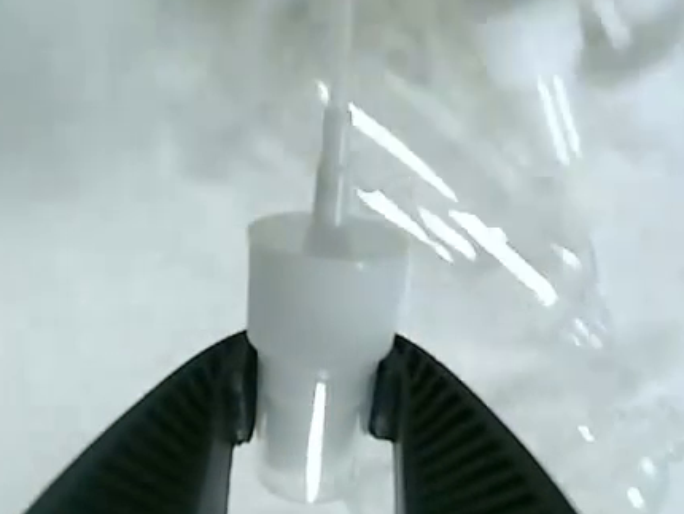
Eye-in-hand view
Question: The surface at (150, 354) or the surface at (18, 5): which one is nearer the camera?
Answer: The surface at (18, 5)

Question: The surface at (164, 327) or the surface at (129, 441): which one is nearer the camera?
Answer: The surface at (129, 441)

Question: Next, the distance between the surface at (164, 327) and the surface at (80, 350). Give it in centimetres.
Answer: 2.7 centimeters

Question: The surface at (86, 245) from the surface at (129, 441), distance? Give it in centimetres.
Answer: 10.8 centimeters

